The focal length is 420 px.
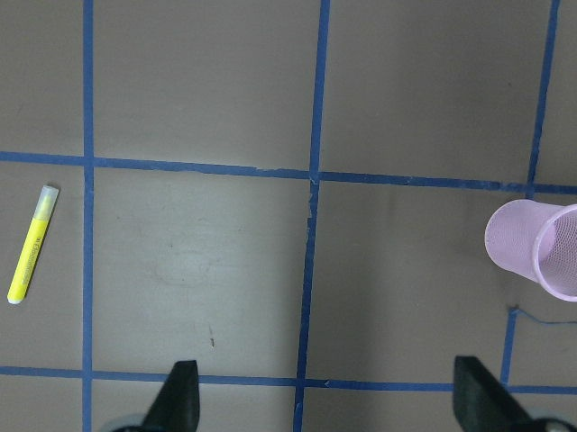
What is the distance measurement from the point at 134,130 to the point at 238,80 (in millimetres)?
121

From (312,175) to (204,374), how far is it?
10.14 inches

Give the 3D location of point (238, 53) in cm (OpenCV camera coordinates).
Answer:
(-5.4, -17.1, 43.4)

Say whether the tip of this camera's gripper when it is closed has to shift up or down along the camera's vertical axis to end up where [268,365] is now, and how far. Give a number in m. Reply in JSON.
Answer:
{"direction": "down", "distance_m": 0.113}

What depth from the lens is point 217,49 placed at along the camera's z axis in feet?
1.419

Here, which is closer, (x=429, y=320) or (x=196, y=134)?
(x=196, y=134)

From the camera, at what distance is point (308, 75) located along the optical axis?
440 mm

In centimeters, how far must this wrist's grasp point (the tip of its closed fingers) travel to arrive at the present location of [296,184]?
30.9

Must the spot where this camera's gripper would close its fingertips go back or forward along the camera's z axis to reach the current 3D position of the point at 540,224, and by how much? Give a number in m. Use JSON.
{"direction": "forward", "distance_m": 0.217}

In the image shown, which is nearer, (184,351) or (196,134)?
(196,134)

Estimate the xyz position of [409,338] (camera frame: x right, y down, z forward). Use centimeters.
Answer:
(13.7, 14.0, 48.3)

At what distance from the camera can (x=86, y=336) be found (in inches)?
18.34

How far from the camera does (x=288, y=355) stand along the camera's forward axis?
47.9 cm

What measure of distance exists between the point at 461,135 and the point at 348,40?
159 mm

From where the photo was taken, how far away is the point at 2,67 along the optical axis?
1.396ft

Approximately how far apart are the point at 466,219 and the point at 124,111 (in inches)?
15.26

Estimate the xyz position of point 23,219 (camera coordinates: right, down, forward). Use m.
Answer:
(-0.286, 0.002, 0.446)

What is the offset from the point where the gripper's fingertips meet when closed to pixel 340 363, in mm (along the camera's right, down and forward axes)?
(45, 111, 323)

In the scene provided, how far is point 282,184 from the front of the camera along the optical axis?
0.453 meters

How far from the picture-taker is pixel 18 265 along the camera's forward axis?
44.4 cm

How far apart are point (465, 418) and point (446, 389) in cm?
40.4

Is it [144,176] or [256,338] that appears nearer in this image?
[144,176]

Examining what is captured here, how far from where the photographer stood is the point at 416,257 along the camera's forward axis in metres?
0.471

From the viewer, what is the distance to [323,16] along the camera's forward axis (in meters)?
0.433

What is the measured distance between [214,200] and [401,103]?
227 millimetres
